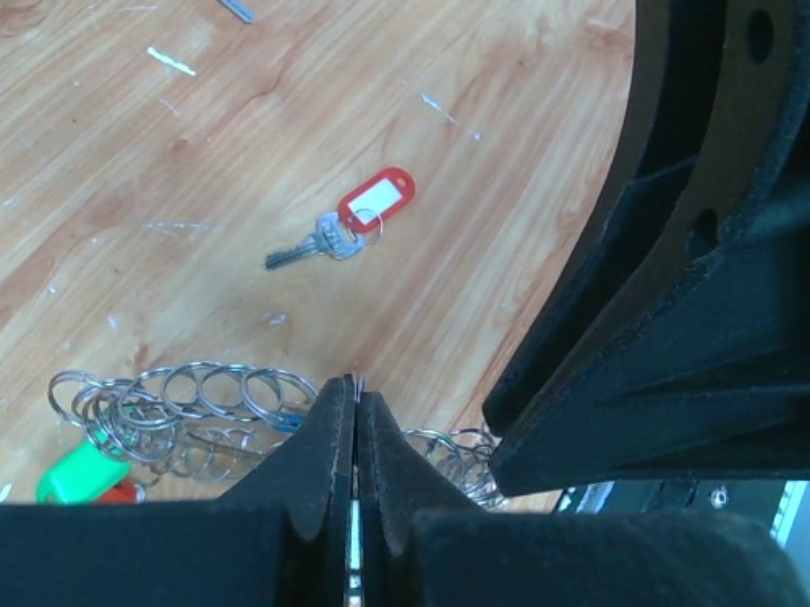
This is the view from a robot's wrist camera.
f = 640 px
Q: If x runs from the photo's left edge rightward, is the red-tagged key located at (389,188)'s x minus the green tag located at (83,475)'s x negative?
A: no
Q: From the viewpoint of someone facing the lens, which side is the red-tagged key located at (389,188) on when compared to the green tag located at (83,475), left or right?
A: left
